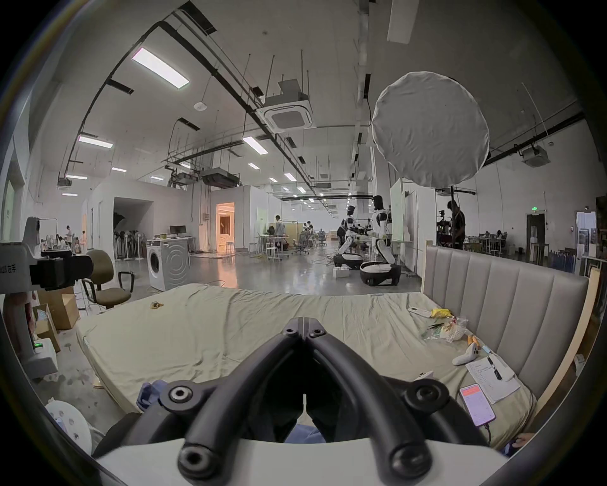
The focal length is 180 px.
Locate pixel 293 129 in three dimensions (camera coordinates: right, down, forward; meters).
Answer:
(-0.222, -2.582, 3.574)

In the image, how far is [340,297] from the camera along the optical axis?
1.18 metres

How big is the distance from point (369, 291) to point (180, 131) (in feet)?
27.94

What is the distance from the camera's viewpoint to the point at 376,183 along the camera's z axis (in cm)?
575.0

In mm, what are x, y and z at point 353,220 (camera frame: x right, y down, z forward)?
(1224, -560, 4229)

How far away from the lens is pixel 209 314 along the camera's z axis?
86.7 cm

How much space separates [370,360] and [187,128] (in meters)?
8.48

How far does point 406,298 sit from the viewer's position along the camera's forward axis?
1.04 meters

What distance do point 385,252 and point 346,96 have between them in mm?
4988

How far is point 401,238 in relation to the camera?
352.4 cm

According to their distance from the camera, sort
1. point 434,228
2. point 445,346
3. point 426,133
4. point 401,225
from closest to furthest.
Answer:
1. point 445,346
2. point 426,133
3. point 434,228
4. point 401,225

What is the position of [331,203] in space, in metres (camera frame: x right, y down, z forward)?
(1.247, -1.760, 7.744)

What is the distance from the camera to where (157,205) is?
18.527 ft

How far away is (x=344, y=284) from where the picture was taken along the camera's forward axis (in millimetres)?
3109

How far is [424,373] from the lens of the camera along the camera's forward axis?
387 millimetres

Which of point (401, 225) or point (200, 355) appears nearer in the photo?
point (200, 355)

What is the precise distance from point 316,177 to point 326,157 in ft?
3.64

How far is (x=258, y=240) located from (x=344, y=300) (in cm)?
685.9

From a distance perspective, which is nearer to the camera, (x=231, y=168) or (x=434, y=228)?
(x=434, y=228)

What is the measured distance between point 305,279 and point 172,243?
2.58 m

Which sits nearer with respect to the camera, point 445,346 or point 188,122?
point 445,346

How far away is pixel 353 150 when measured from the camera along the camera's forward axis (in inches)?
268.02

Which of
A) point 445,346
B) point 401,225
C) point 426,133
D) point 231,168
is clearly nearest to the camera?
point 445,346
